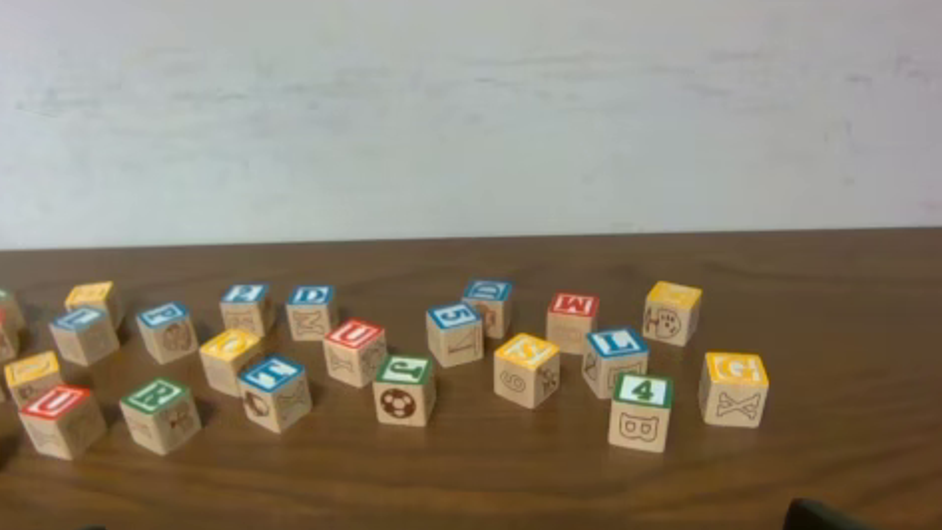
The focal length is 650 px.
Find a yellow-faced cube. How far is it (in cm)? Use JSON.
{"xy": [672, 307], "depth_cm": 43.0}
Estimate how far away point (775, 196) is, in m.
0.575
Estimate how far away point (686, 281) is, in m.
0.516
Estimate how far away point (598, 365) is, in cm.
38.7
